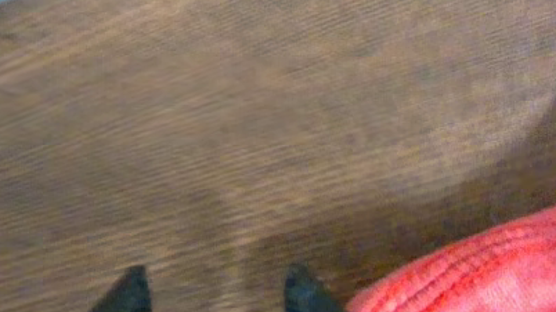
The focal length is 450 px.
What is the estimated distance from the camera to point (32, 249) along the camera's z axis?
0.415 feet

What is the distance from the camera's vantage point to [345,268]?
12.3 centimetres

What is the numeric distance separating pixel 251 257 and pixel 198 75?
55mm

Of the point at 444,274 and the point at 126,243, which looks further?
the point at 126,243

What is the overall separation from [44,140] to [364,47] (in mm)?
100

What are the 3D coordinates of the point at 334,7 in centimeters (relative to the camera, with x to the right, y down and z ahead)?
(1.6, -4.4, 13.3)

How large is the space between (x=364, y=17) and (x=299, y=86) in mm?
28

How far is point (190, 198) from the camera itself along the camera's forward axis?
12.7cm

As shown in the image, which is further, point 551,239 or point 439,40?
point 439,40

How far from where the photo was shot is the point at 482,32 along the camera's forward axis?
0.428ft

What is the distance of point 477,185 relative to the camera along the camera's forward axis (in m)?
0.125

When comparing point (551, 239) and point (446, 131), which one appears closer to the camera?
point (551, 239)

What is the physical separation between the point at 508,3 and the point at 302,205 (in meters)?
0.081

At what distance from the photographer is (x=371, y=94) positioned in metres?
0.129

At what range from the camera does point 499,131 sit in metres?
0.127

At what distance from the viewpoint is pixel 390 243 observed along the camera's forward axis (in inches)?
4.88

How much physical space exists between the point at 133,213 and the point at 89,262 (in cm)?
1.9

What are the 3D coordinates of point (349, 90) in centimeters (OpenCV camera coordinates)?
(2.0, -1.9, 13.0)

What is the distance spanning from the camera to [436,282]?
10.1 centimetres

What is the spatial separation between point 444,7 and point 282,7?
46 mm

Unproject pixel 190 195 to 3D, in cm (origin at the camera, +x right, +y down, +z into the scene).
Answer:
(-2.5, 1.1, 12.7)
